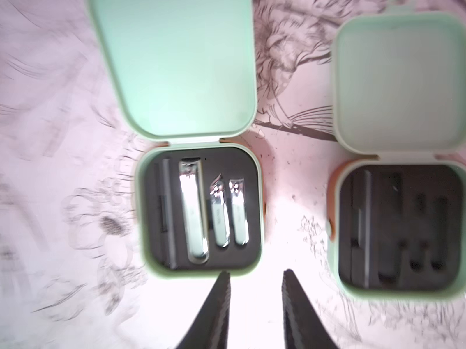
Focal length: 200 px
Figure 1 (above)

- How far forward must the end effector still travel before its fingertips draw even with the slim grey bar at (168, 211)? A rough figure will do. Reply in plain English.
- 7 cm from the fingertips.
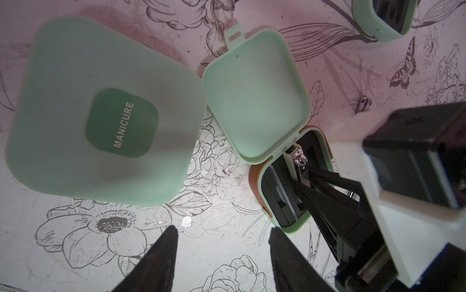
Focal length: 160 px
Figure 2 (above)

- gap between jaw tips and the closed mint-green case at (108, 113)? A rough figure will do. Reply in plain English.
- 10 cm away.
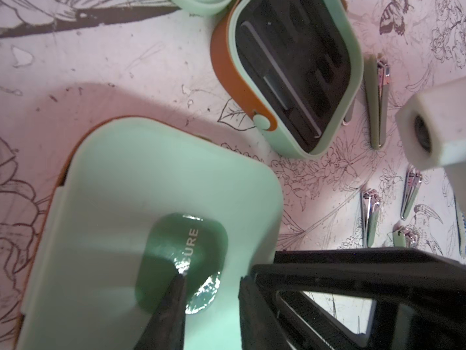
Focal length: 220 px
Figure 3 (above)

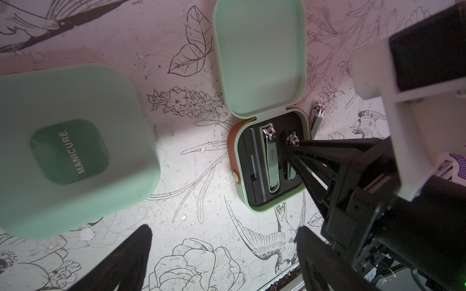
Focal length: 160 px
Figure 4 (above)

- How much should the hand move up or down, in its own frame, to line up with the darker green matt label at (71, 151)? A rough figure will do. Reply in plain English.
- That's 3 cm up, gripper frame.
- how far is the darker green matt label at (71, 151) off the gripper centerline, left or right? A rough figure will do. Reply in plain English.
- 11 cm left or so.
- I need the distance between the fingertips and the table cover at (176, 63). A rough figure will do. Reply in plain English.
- Something like 15 cm.
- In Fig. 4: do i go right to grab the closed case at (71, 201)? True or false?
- False
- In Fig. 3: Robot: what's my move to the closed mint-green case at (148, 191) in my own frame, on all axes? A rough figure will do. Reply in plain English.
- Shift 3 cm left, 4 cm up and 1 cm forward.
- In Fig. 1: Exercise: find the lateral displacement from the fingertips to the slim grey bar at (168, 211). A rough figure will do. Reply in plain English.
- Best guess: 8 cm left.
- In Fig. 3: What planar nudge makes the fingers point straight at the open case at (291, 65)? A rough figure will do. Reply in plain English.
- Needs 5 cm right and 8 cm up to point at the open case at (291, 65).
